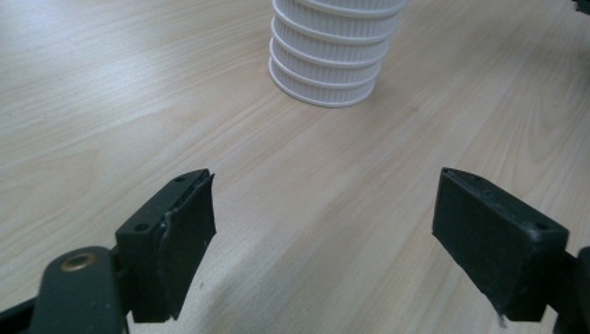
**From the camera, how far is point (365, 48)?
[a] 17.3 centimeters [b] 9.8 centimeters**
[a]

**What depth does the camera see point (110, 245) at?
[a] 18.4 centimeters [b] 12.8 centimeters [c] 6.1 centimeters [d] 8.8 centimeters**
[b]

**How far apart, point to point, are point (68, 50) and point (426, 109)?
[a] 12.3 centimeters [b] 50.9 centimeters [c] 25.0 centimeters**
[c]

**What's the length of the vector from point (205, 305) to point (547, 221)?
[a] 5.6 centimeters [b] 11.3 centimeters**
[b]

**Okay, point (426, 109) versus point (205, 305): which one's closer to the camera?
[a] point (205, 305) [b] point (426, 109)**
[a]

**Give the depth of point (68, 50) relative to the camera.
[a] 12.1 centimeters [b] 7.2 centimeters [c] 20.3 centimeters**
[c]

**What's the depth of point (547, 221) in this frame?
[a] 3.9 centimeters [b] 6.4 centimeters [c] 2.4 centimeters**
[b]

